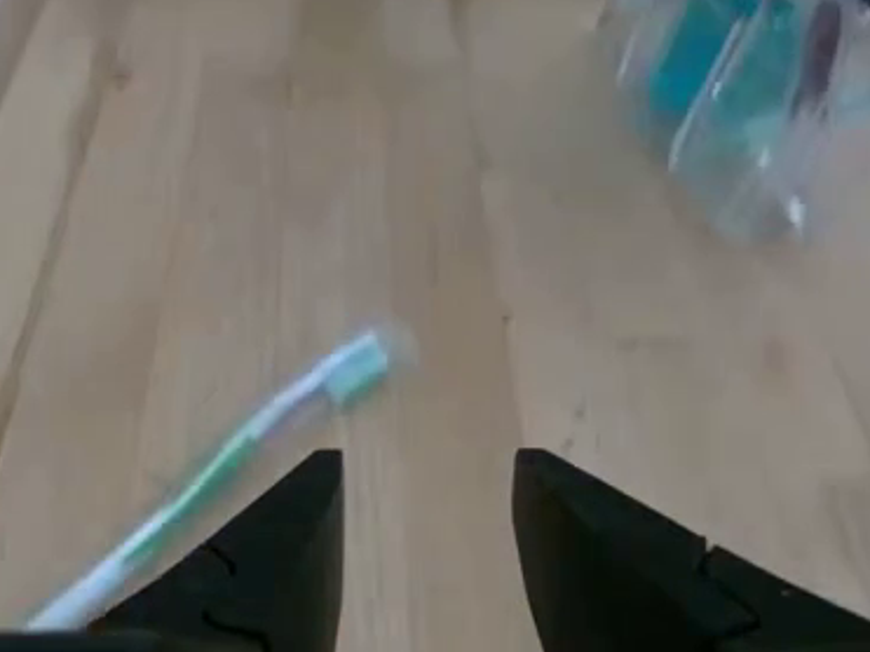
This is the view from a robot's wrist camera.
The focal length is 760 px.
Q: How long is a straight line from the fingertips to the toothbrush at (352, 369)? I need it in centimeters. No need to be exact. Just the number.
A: 18
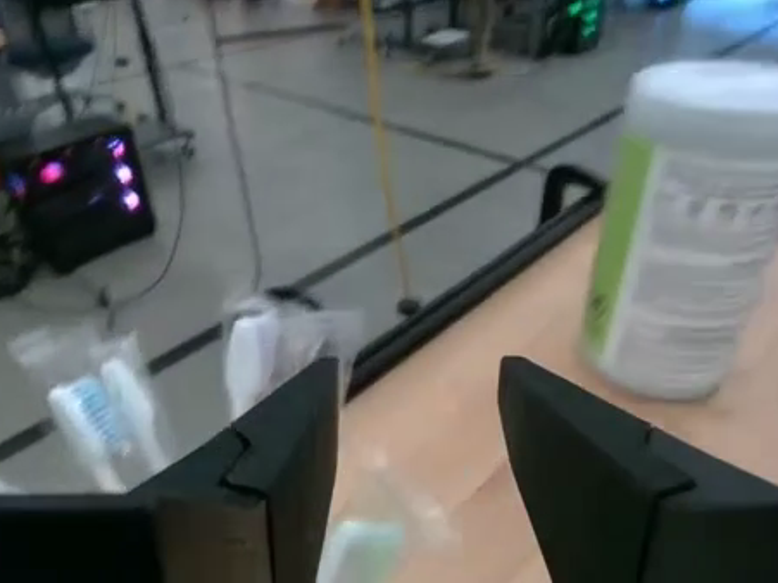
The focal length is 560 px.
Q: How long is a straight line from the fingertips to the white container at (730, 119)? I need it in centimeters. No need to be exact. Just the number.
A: 28
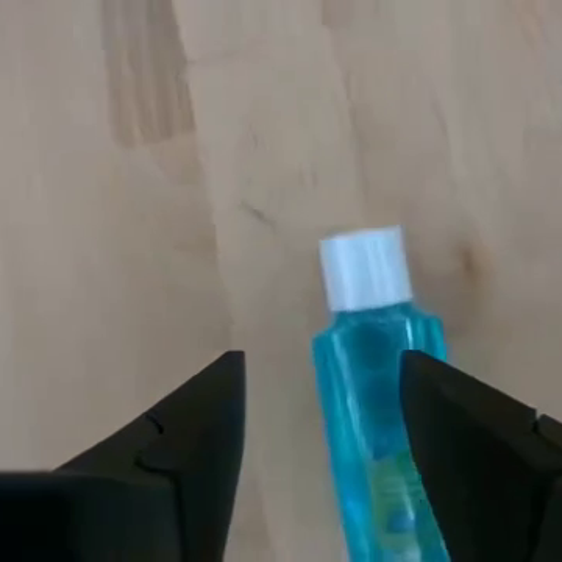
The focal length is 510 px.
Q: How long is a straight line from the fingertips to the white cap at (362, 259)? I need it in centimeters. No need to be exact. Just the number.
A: 4
